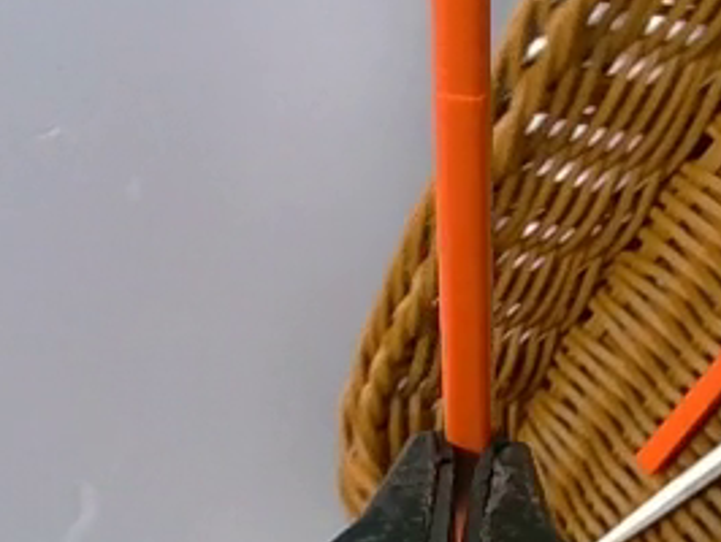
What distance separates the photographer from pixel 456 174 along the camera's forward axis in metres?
0.115

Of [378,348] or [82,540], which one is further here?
[82,540]

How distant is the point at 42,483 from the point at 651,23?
7.78 inches

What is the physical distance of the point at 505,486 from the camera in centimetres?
11.8

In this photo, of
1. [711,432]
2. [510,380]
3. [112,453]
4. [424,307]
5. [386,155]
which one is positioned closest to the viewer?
[711,432]

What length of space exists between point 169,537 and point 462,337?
0.695 feet

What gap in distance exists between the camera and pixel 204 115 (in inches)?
12.45

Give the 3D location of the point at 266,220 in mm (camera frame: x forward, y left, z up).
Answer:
(327, 27, 14)

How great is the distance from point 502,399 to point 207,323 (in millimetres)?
91

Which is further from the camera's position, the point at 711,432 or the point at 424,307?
the point at 424,307

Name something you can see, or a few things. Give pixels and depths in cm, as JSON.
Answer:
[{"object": "red chopstick", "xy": [459, 90], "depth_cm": 11.0}]

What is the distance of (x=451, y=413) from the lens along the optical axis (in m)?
0.133

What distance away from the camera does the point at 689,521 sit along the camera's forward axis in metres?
0.239

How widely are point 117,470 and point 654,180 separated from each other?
0.168m

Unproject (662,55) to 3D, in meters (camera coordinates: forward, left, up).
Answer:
(0.230, -0.066, 0.047)

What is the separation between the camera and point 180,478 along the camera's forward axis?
315mm

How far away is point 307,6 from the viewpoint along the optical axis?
331 mm

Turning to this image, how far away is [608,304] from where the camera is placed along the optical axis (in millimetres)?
267
